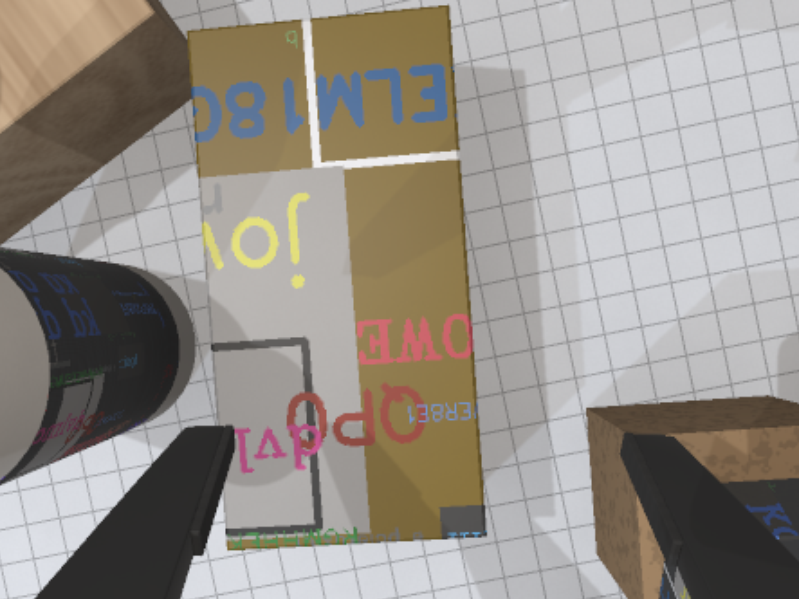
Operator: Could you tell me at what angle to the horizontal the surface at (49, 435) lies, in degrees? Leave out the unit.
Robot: 90
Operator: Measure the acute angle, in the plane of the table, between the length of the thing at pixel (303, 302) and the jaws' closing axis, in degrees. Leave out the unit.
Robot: 85
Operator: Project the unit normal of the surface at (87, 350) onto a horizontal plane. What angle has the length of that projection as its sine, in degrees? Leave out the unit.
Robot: 90
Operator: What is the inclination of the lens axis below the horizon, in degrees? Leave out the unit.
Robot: 88
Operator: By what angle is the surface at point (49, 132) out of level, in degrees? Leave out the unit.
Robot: 90
